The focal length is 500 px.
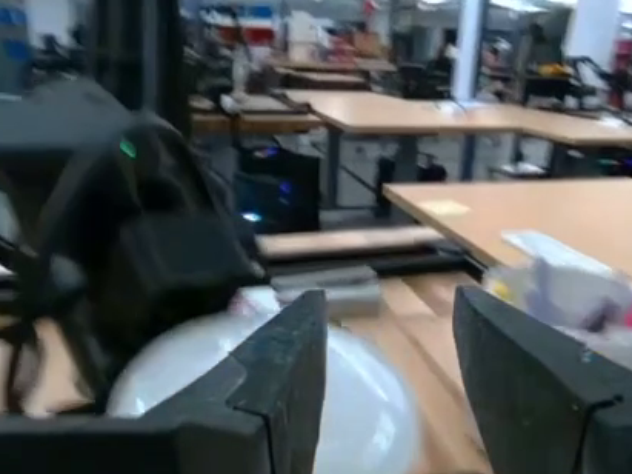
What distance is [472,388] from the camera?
0.090 metres

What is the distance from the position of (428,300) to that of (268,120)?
5.250 ft

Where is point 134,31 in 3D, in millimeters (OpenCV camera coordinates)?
(-113, -128, 313)

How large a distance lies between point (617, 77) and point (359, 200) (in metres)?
2.023

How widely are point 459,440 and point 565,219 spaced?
0.706 meters

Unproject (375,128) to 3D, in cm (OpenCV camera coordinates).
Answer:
(24.0, -42.9, 195.3)

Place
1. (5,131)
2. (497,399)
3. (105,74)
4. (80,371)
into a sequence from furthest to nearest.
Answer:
(105,74)
(80,371)
(5,131)
(497,399)

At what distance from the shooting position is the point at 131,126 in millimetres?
209

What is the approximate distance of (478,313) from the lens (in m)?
0.087

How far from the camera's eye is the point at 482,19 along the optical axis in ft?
10.503

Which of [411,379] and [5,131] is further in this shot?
[411,379]

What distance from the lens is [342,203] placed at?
11.324ft

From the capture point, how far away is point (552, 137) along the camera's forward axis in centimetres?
233.3

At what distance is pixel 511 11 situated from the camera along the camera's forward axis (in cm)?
362.2

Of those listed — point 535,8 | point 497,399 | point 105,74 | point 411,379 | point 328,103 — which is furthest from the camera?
point 535,8

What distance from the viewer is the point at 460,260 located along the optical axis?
2.202 feet

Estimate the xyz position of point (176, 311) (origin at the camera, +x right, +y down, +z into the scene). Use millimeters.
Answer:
(-53, 28, 191)

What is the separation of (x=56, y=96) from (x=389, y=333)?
39.2 centimetres

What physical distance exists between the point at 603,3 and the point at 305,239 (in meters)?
3.635

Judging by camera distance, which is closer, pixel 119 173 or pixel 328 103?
pixel 119 173

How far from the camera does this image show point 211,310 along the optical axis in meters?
0.201

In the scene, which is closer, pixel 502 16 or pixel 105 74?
pixel 105 74

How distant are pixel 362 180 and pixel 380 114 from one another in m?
1.477
